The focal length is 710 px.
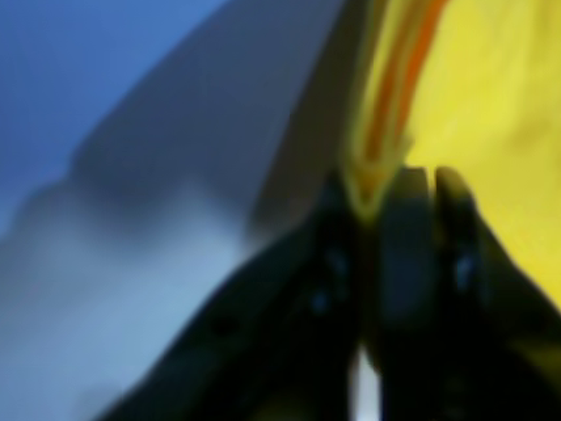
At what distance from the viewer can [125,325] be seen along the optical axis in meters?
0.140

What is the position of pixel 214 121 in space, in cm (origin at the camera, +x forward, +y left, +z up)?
(14.2, 1.2, 1.7)

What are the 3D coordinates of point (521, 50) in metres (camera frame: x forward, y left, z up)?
(0.147, -0.051, 0.034)

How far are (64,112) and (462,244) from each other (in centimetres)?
7.6

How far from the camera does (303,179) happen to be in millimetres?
149

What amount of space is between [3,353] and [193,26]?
0.068 meters

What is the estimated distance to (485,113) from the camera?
0.147m

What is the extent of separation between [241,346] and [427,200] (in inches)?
1.50

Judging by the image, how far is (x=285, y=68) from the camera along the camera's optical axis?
145 millimetres

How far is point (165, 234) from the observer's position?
141 mm

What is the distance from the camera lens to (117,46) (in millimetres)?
135

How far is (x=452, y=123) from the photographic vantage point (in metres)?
0.146

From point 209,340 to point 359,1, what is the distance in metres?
0.088

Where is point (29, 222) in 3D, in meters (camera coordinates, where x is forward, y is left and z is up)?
(0.133, 0.043, -0.002)

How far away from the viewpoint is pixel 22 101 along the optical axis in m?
0.131

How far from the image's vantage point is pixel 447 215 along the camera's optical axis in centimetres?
10.4
